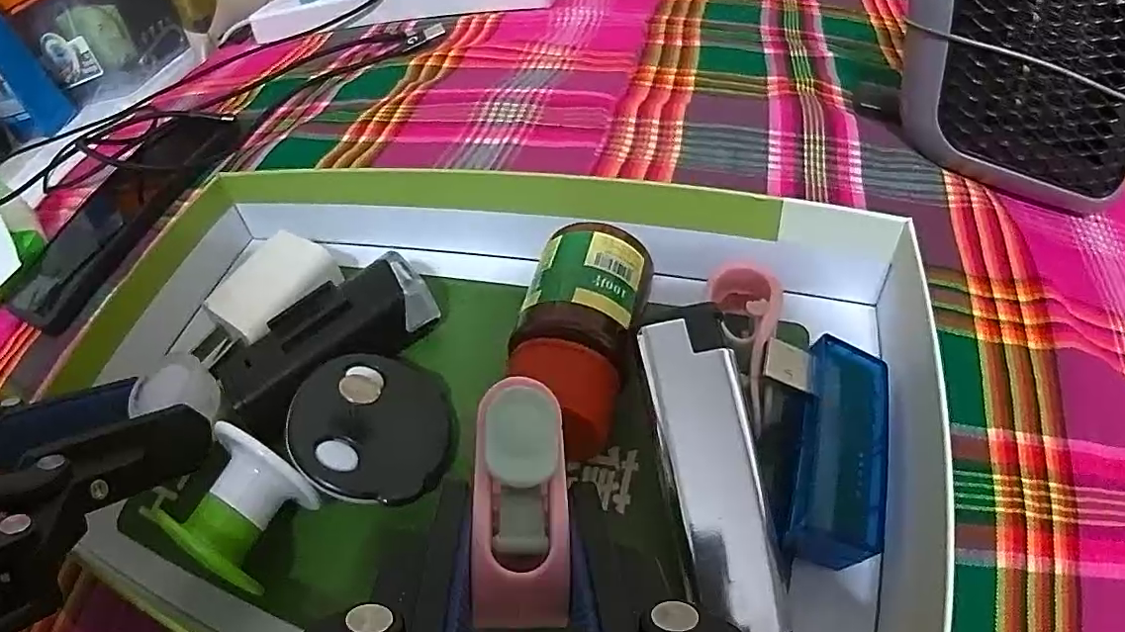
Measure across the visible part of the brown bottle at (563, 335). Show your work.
True size ≈ 2.6 cm
Opposite edges: (517, 323), (626, 353)
Size in the image = sqrt((626 - 517)^2 + (353 - 323)^2) = 113 px
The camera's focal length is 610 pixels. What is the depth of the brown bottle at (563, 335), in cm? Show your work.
Distance = focal length * true size / size in the image = 610 * 2.6 / 113 = 14.0 cm
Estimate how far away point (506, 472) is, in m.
0.112
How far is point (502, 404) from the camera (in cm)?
12.1
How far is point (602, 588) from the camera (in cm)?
8.4
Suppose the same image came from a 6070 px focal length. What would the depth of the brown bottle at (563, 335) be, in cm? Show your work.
Distance = focal length * true size / size in the image = 6070 * 2.6 / 113 = 139.7 cm
